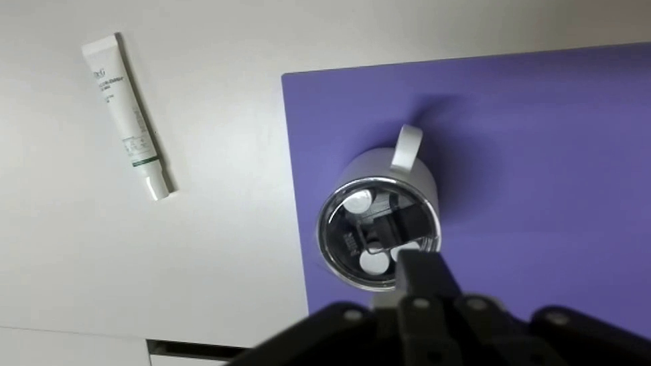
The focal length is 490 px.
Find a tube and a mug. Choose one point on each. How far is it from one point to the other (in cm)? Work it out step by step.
Tube: at (100, 51), depth: about 41.4 cm
Mug: at (380, 220), depth: about 33.6 cm
Offset across the image: about 27.0 cm
Depth offset = 41.4 - 33.6 = 7.8 cm
Straight-line distance = sqrt(offset across the image^2 + depth offset^2) = sqrt(27.0^2 + 7.8^2) = 28.1 cm
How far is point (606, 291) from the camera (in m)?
0.422
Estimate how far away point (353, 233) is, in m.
0.346
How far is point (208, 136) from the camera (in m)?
0.433
